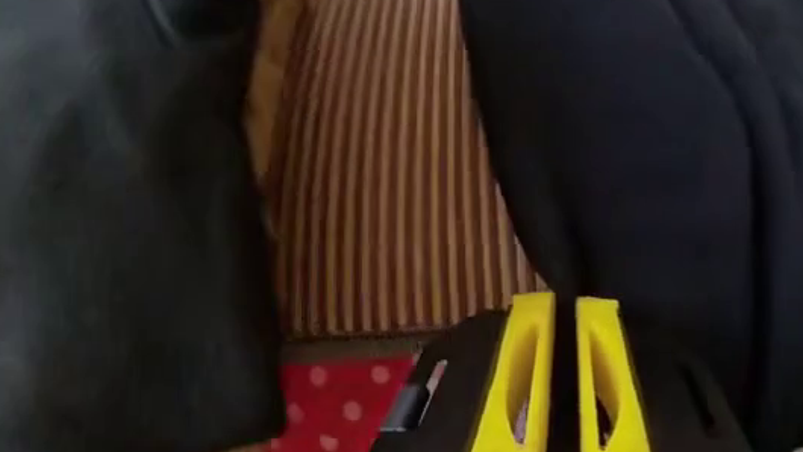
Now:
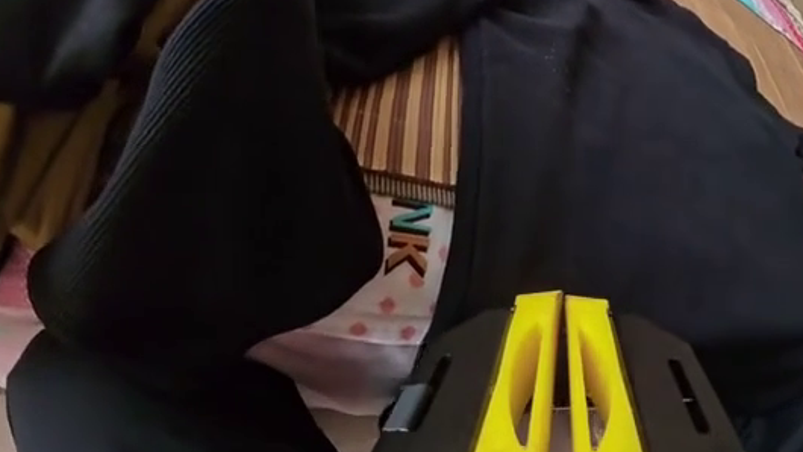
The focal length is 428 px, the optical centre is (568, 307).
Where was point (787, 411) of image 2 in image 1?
out of view
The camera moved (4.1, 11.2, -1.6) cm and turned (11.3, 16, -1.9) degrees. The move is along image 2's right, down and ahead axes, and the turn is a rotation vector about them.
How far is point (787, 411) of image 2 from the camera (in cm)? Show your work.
In image 1: out of view, so can't triangulate
Depth ≈ 50.6 cm
